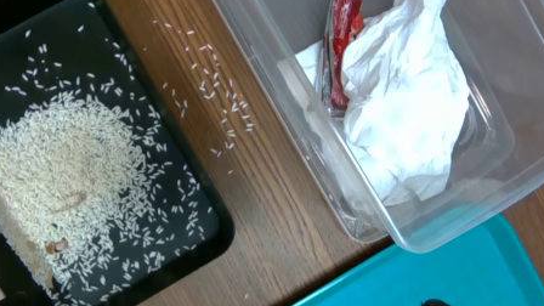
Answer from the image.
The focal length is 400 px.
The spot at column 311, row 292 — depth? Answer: 14.5 in.
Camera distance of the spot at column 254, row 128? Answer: 14.4 in.
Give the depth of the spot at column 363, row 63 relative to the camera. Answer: 13.7 in.
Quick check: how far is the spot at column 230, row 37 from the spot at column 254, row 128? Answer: 3.4 in.
